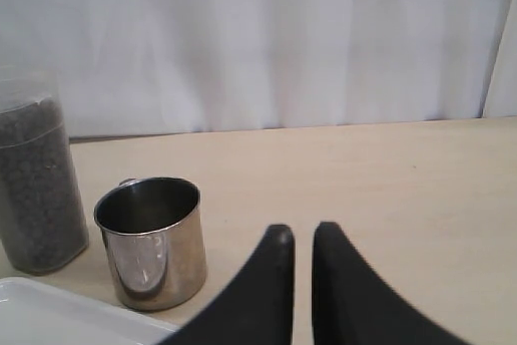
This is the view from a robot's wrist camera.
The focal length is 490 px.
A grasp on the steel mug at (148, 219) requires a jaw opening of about 7.6 cm.
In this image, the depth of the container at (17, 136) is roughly 38.9 cm.
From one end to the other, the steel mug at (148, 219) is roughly 10.9 cm.
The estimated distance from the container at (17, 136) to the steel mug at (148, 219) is 12.5 cm.
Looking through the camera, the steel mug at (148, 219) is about 44.2 cm away.
